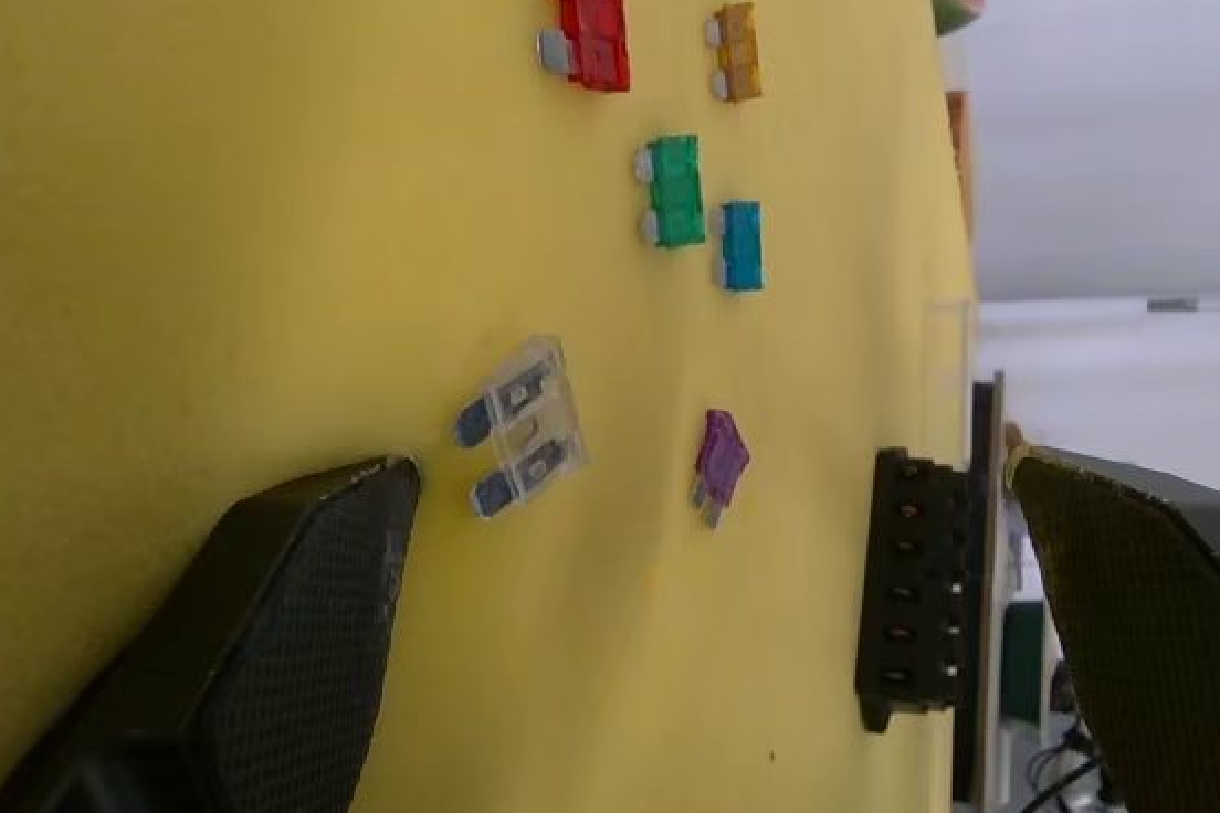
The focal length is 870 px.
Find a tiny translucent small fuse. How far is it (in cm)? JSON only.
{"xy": [524, 409], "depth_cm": 11.1}
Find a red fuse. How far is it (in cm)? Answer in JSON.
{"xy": [586, 51], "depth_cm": 12.5}
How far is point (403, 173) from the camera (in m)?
0.10
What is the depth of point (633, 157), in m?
0.15
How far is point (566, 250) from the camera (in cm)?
12.7
